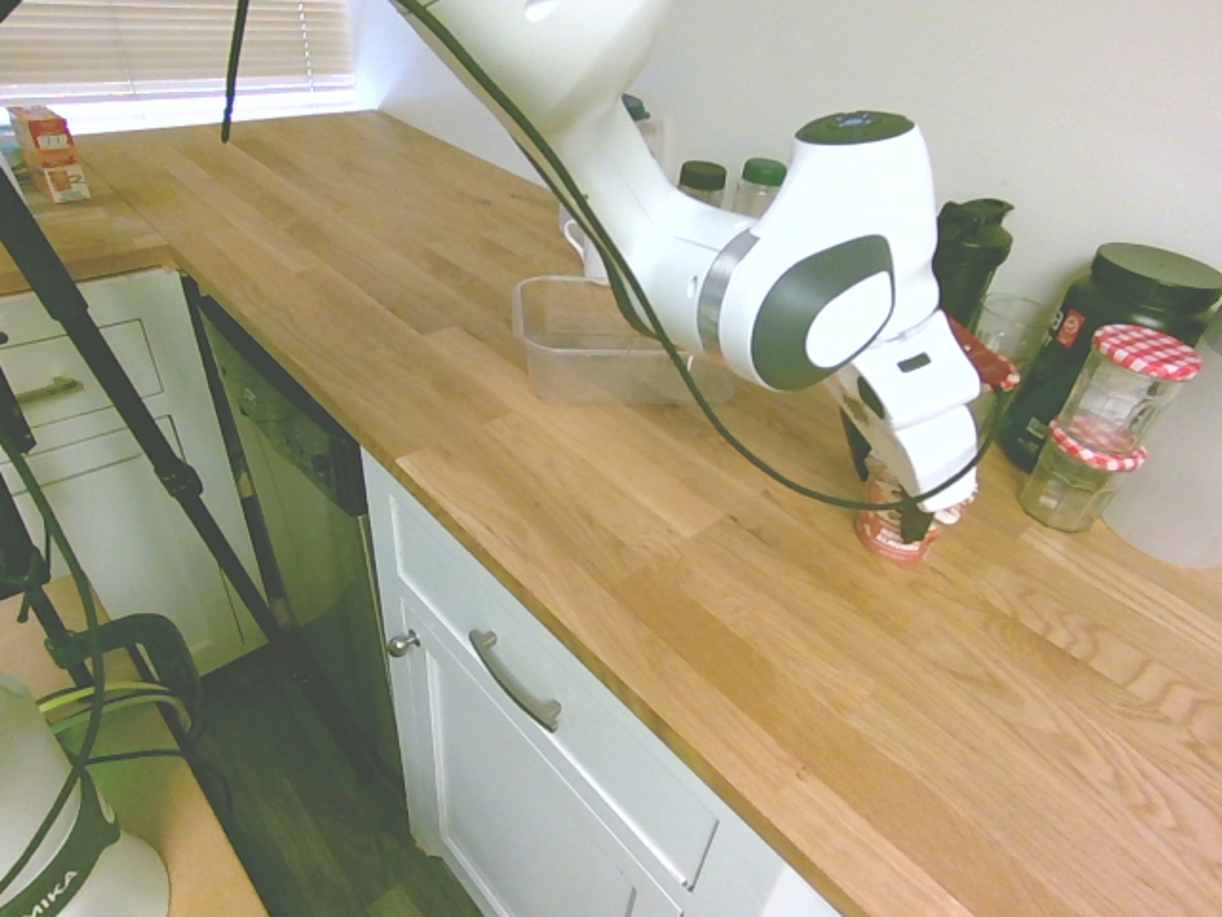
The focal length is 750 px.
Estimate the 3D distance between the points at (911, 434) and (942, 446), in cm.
2.1
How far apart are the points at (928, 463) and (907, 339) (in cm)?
8.3
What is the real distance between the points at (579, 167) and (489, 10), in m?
0.154
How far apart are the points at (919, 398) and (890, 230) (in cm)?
10.8
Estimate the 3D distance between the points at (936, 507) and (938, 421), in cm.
6.4
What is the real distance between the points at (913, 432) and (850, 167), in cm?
17.6
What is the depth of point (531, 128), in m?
0.337
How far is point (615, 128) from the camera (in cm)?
42.7
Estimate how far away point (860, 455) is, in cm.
66.9
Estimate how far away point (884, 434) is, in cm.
54.8
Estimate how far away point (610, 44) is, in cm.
28.7
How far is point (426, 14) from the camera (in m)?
0.283
